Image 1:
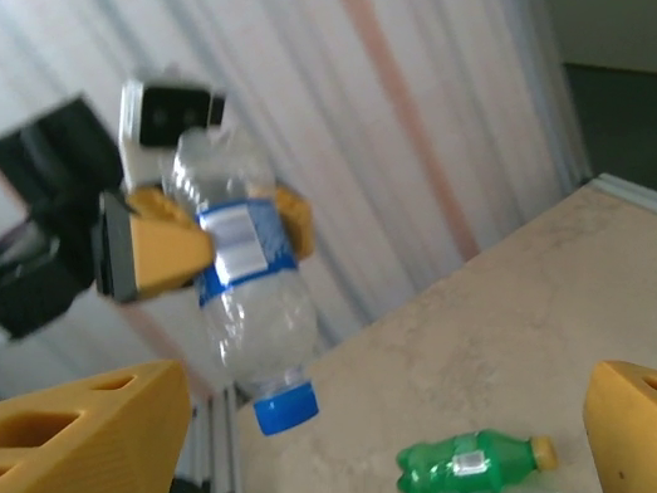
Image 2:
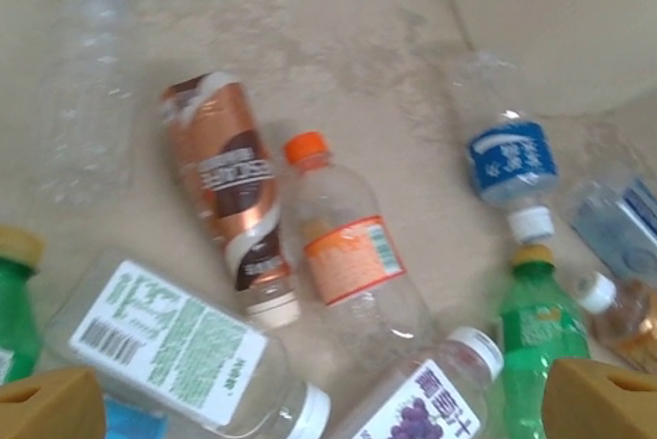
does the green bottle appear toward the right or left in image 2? right
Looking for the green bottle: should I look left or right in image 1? right
